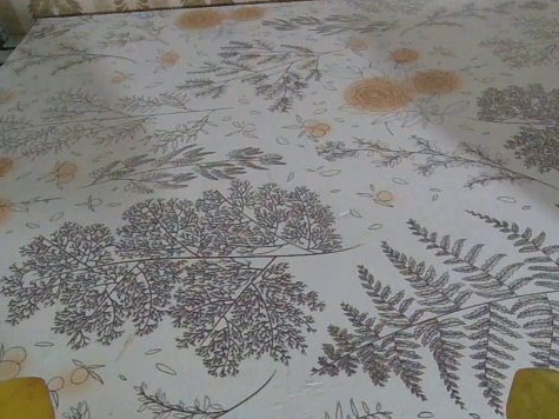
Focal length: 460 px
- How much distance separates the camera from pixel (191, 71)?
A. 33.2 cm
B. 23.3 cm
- A
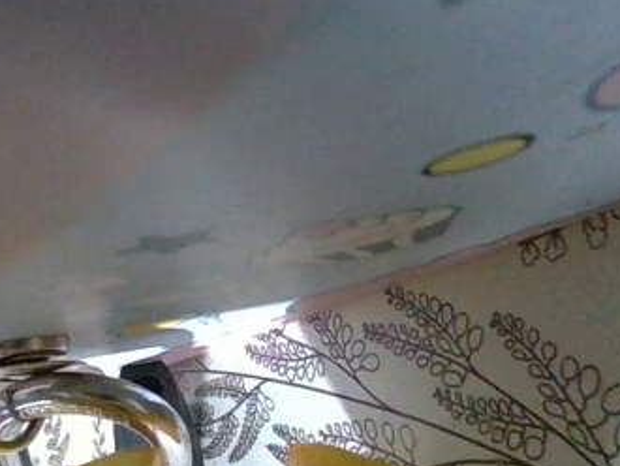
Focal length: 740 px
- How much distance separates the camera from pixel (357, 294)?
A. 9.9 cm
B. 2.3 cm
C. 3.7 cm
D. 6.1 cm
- A
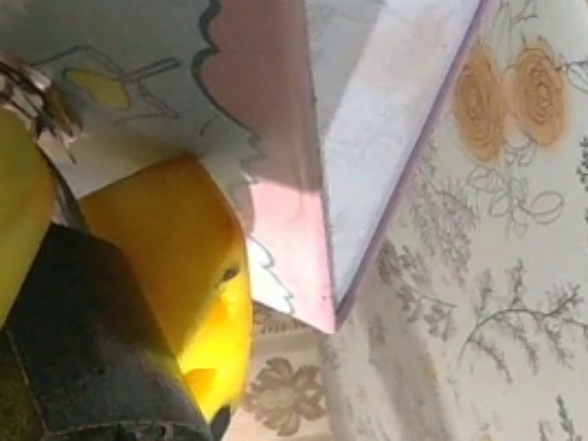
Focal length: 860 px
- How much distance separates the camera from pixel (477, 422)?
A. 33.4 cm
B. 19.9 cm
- A
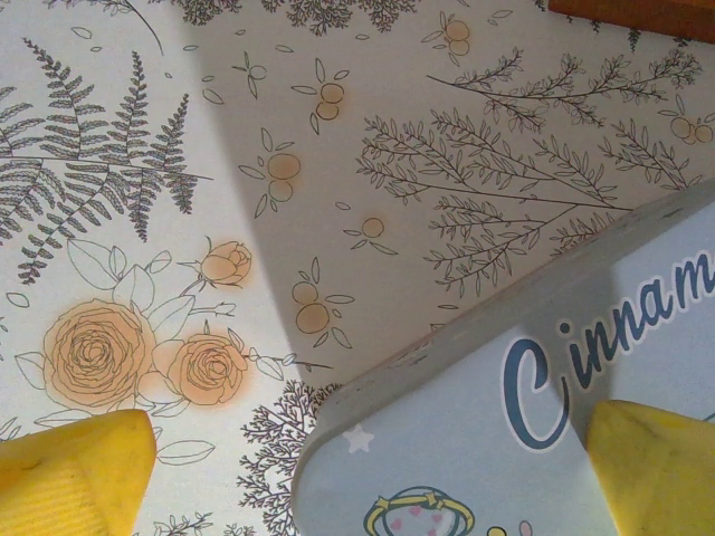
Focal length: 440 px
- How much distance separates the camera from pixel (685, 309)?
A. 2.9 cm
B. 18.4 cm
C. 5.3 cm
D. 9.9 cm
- D
